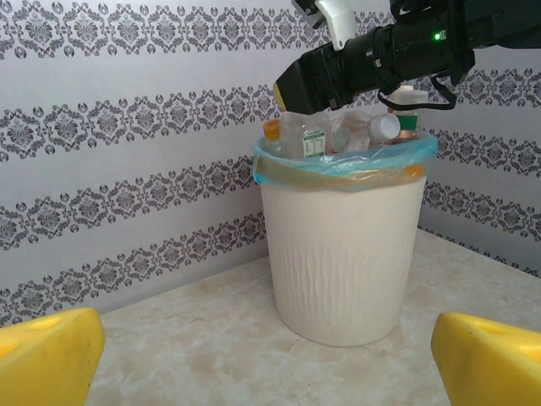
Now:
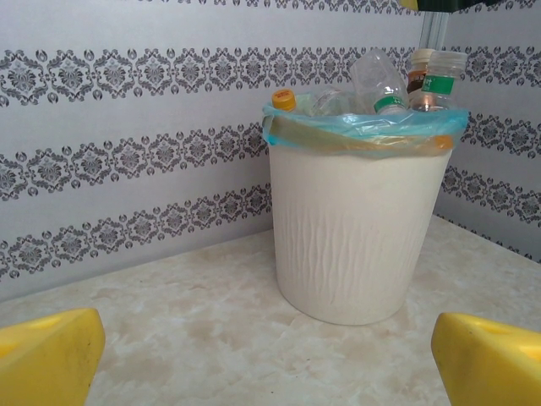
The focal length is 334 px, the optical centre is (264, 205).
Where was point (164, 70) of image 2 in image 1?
[154, 115]
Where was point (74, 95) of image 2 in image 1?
[70, 145]
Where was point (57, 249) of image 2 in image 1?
[58, 293]
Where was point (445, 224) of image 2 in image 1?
[433, 239]
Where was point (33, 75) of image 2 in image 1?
[31, 130]
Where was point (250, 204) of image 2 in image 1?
[244, 233]
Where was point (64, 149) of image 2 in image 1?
[62, 196]
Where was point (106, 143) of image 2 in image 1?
[101, 187]
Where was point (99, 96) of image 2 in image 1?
[93, 144]
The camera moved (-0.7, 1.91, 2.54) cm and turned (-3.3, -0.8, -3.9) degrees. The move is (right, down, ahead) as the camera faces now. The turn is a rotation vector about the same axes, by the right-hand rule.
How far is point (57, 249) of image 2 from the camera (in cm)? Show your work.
In image 1: (58, 293)
Lens distortion: small
Without the rotation = (58, 293) rotated by (3.3, 0.8, 3.9) degrees = (62, 258)
Shift in y = 258 - 249 = 9 px, too small to triangulate
Depth by eye: about 55.6 cm
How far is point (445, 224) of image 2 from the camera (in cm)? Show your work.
In image 1: (433, 239)
Lens distortion: small
Without the rotation = (433, 239) rotated by (3.3, 0.8, 3.9) degrees = (436, 231)
Shift in x = 436 - 445 = -9 px, too small to triangulate
Depth by eye: about 76.7 cm
